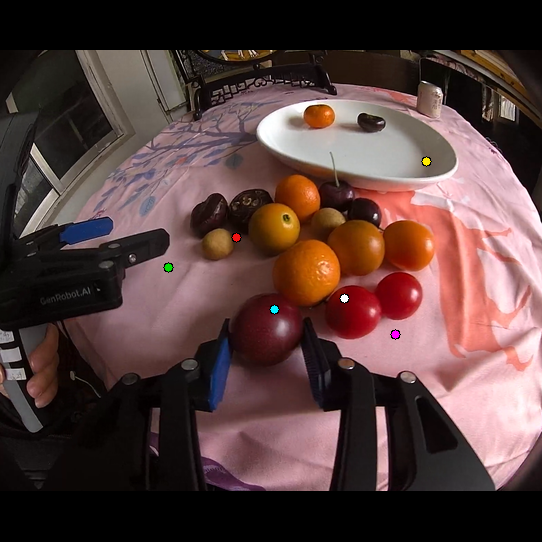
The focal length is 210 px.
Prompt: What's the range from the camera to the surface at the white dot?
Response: 10.7 cm, roughly.

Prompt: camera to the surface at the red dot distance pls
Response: The surface at the red dot sits about 17.4 cm away.

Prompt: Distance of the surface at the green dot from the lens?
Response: Roughly 17.1 cm from the viewpoint.

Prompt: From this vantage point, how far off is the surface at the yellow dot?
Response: 17.8 cm from the camera.

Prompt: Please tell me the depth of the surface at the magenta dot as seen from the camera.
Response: Maybe 11.1 cm.

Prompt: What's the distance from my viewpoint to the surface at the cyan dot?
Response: Around 10.2 cm.

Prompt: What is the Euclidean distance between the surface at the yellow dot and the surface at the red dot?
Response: I get 24.3 cm.

